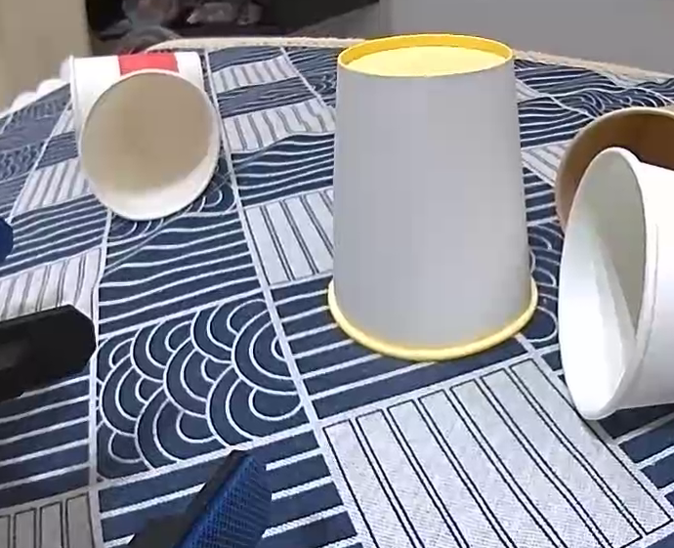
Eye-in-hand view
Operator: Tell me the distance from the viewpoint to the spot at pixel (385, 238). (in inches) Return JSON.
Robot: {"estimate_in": 7.0}
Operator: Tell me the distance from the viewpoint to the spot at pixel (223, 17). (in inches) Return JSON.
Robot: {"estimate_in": 43.7}
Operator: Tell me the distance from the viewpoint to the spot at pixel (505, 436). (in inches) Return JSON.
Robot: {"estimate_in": 6.3}
